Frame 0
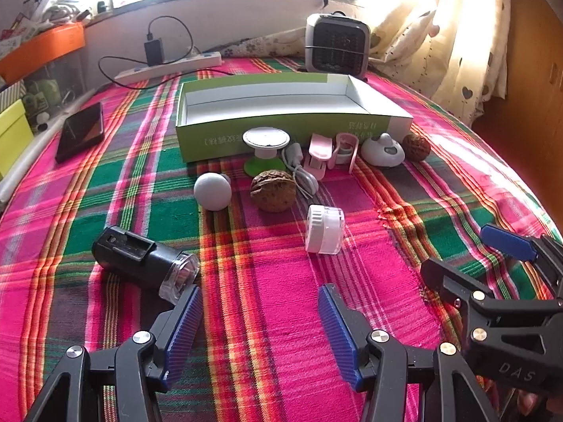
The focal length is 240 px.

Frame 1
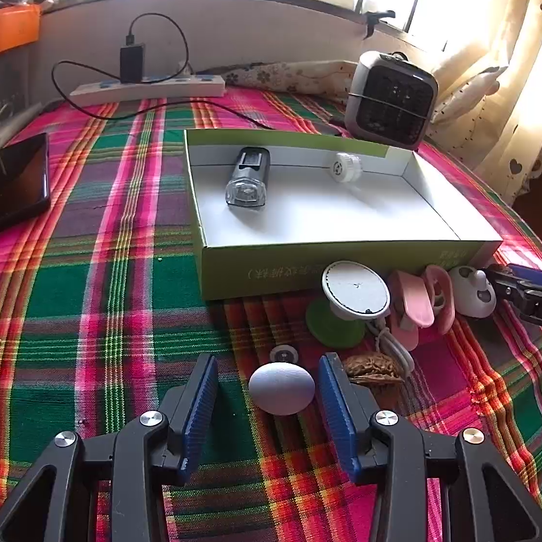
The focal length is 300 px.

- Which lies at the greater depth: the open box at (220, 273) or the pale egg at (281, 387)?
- The open box is the more distant one.
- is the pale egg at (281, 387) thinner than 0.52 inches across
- No.
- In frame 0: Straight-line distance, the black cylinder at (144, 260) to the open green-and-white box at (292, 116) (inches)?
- Best guess: 6.1 inches.
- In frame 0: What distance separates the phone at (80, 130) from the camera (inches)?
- That's 10.0 inches.
